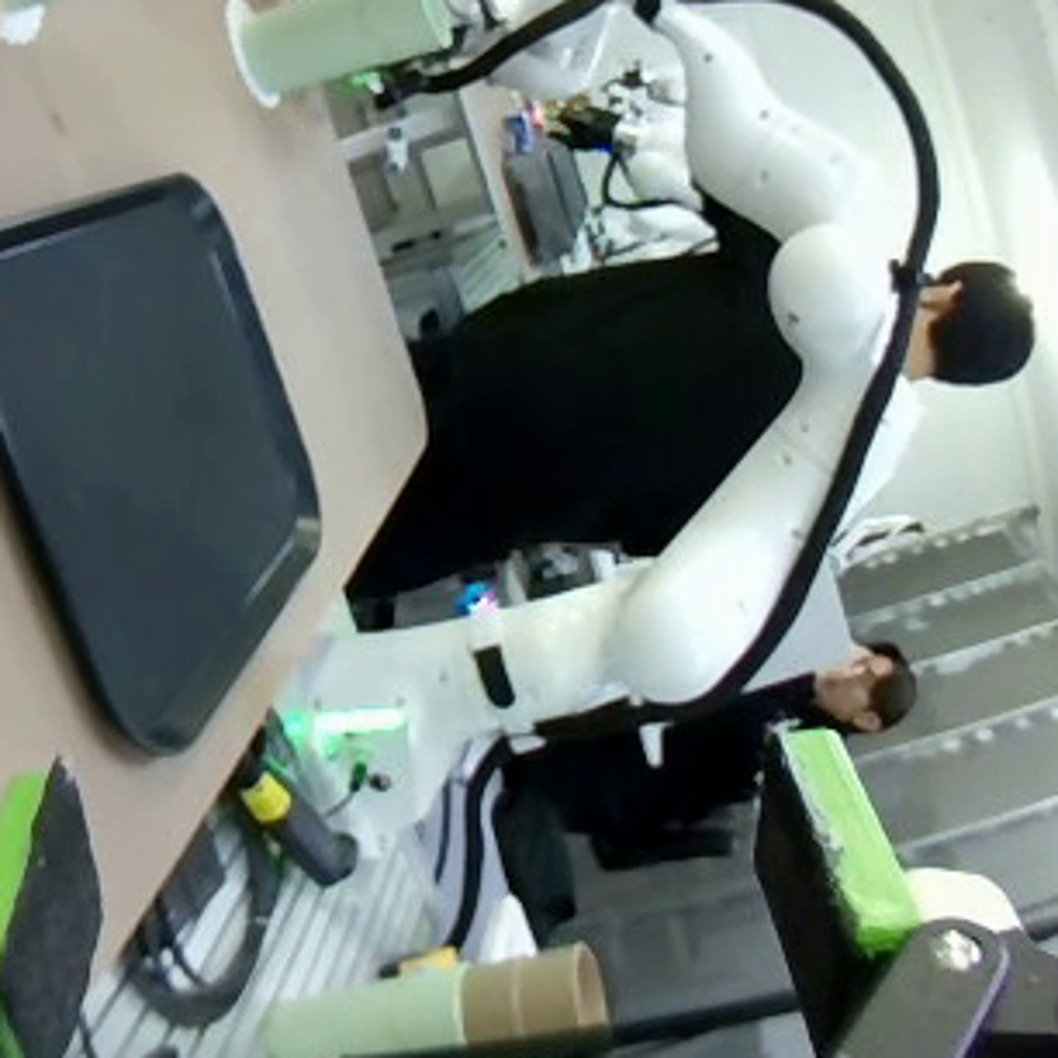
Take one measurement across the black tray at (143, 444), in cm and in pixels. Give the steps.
Physical size ≈ 26.6 cm
Edge pixels: (65, 210), (231, 690)
Apparent size = √((231 - 65)² + (690 - 210)²) = 508 px
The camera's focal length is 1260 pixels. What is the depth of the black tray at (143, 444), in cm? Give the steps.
Depth = focal length × physical size / apparent size = 1260 × 26.6 / 508 = 66.0 cm
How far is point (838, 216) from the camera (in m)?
1.081
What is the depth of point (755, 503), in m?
1.021
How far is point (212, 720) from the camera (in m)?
0.643
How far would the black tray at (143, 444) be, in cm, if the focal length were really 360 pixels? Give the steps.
Depth = focal length × physical size / apparent size = 360 × 26.6 / 508 = 18.9 cm
